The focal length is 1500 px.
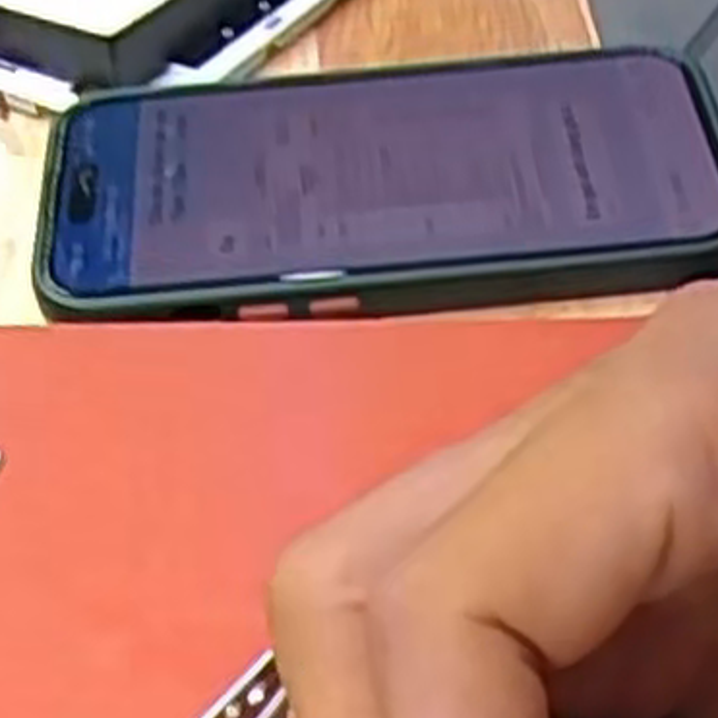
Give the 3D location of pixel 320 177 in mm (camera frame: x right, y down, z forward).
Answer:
(-8, -39, 323)

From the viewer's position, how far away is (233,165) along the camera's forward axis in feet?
1.080

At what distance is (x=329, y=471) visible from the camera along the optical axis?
26.5 centimetres

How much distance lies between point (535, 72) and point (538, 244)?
0.190ft

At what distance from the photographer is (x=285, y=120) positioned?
13.23 inches

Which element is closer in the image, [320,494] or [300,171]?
[320,494]

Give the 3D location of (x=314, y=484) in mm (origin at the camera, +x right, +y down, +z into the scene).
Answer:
(-8, 22, 264)

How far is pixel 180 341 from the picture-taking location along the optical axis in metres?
0.297

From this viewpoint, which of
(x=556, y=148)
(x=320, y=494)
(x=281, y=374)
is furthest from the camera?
(x=556, y=148)

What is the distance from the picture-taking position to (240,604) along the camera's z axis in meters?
0.244

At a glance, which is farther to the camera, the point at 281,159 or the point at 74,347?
the point at 281,159

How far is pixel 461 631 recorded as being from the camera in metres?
0.151

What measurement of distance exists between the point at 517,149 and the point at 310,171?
45mm

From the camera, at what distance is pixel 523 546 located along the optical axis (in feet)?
0.502

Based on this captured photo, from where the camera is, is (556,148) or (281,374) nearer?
(281,374)

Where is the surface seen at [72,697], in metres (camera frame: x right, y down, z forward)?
(-0.045, 0.053, 0.233)

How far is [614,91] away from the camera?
0.340m

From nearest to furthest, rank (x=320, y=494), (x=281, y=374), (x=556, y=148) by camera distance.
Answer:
(x=320, y=494) < (x=281, y=374) < (x=556, y=148)

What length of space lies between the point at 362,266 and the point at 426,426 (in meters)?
0.045

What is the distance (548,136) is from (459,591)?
192mm

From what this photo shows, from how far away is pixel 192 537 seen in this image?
256 millimetres

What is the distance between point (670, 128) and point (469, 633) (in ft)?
0.668

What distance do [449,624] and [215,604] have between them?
0.100m
